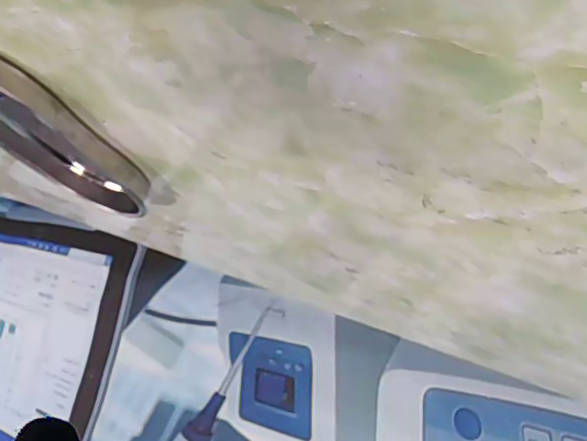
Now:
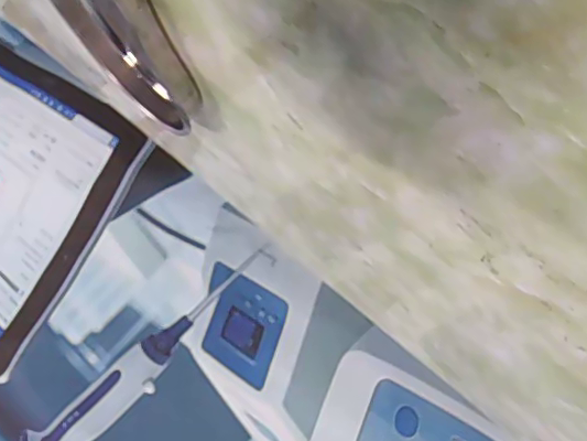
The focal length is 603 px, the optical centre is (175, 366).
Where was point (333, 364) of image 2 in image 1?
[372, 391]
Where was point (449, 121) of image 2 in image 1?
[314, 77]
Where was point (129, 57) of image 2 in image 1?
[75, 167]
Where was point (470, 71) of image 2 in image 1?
[298, 20]
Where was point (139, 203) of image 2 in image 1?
[145, 304]
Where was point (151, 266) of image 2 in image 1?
[171, 357]
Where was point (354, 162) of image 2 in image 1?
[274, 165]
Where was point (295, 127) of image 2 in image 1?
[216, 158]
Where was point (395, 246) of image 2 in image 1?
[351, 232]
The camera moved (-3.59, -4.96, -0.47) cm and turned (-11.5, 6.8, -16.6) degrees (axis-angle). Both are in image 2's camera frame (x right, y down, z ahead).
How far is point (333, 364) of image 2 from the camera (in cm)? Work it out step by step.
In image 1: (372, 391)
Lens distortion: small
Without the rotation = (372, 391) rotated by (11.5, -6.8, 16.6) degrees = (299, 316)
Disparity in y = 316 − 364 = -48 px
Pixels from centre = 316 − 366 = -50 px
Depth = (focal length × move down − pixels from centre × move ahead) ÷ disparity = (603 × (-4.96) − (-50) × (-0.47)) ÷ (-48) = (-2990.88 − 23.5) ÷ (-48) = -3014.38 ÷ (-48) = 62.8 cm
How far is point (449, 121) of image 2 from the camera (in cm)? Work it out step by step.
In image 1: (314, 77)
Lens distortion: small
Without the rotation = (314, 77) rotated by (11.5, -6.8, 16.6) degrees = (354, -27)
Disparity in y = -27 − 121 = -148 px
Pixels from centre = -27 − 366 = -393 px
Depth = (focal length × move down − pixels from centre × move ahead) ÷ disparity = (603 × (-4.96) − (-393) × (-0.47)) ÷ (-148) = (-2990.88 − 184.71) ÷ (-148) = -3175.59 ÷ (-148) = 21.5 cm
